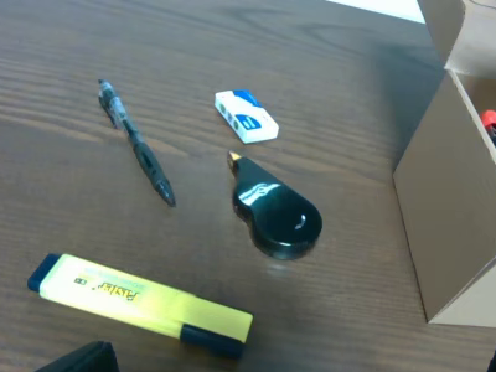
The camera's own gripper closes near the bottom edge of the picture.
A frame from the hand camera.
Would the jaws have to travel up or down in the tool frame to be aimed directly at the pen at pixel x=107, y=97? up
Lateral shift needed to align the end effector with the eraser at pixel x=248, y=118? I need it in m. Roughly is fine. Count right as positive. -0.04
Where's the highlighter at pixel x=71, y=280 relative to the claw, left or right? left
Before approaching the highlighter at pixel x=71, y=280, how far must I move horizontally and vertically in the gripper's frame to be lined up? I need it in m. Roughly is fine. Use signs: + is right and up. (-0.12, -0.05)
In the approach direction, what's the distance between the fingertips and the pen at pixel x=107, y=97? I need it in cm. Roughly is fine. 25
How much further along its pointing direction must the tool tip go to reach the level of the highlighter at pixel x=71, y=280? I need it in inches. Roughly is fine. 4
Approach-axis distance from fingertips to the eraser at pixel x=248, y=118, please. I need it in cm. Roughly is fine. 25
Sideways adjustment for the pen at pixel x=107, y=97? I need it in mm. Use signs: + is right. -149
